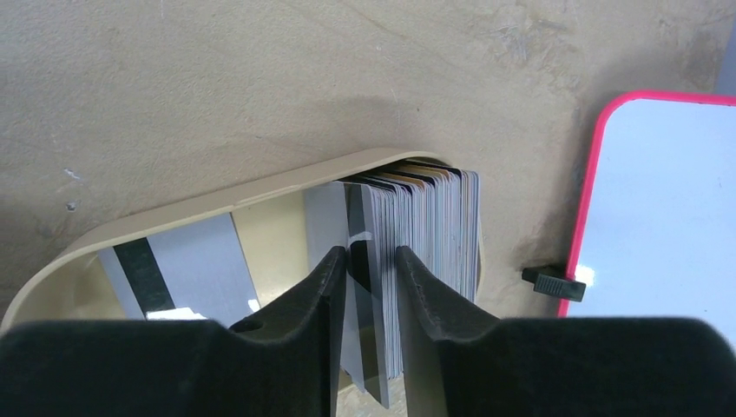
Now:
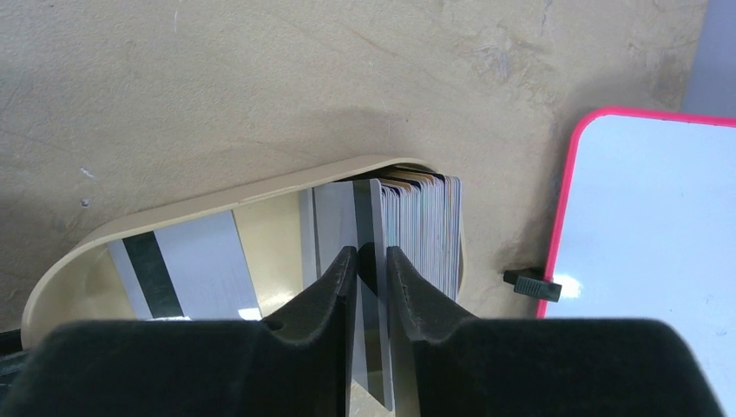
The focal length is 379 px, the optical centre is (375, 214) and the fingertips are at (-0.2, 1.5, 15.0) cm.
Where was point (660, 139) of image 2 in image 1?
[696, 124]
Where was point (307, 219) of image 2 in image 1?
[312, 219]
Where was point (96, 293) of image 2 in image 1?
[86, 303]
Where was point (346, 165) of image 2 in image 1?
[353, 160]
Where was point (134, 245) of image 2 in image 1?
[126, 251]
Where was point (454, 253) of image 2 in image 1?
[471, 251]
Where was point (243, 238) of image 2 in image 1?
[243, 241]
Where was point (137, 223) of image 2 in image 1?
[128, 229]
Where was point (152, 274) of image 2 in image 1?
[146, 282]
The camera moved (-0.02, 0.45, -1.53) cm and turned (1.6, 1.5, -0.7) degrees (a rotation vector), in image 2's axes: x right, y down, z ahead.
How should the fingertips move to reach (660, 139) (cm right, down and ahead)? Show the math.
In image 1: (696, 124)
Lens distortion: small
Without the rotation = (696, 124) rotated by (-1.6, -1.5, 0.7) degrees = (678, 141)
Shift in x = 678 - 660 = 18 px
Pixels from centre = 678 - 375 = 303 px
Depth = (focal length * move right - pixels from centre * move ahead) / shift = (379 * (-0.02) - 303 * (-1.53)) / 18 = (-7.58 - (-463.59)) / 18 = 456.01 / 18 = 25.3 cm
Right of the camera ~ 19.4 cm
Down from the camera ~ -5.1 cm
From the fingertips = (right, down, depth) - fingertips = (19.4, -5.1, 25.3) - (-0.2, 1.5, 15.0) = (19.6, -6.6, 10.3) cm
Would the fingertips close on that exact spot? no
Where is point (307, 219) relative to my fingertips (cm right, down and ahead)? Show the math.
In image 1: (312, 219)
Lens distortion: small
Without the rotation = (312, 219) rotated by (-1.6, -1.5, 0.7) degrees = (302, 229)
Shift in y = 229 - 219 = 10 px
Pixels from centre = 229 - 214 = 15 px
Depth = (focal length * move down - pixels from centre * move ahead) / shift = (379 * 0.45 - 15 * (-1.53)) / 10 = (170.55 - (-22.95)) / 10 = 193.5 / 10 = 19.4 cm
Right of the camera = (x - centre x) * depth / focal length = (307 - 375) * 19.4 / 379 = -3.5 cm
Down from the camera = (y - centre y) * depth / focal length = (219 - 214) * 19.4 / 379 = 0.3 cm
From the fingertips = (right, down, depth) - fingertips = (-3.5, 0.3, 19.4) - (-0.2, 1.5, 15.0) = (-3.3, -1.2, 4.4) cm
Would the fingertips close on that exact spot? no
